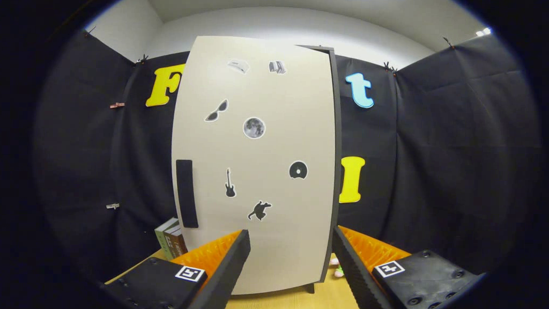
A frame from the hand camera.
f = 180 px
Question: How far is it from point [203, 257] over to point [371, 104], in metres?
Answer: 1.136

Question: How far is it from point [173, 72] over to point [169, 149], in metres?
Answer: 0.514

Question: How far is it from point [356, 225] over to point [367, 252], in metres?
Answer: 1.015

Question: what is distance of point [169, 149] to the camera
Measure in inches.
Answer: 30.3

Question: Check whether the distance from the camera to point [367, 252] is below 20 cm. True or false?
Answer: True

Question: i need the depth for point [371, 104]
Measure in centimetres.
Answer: 92.2

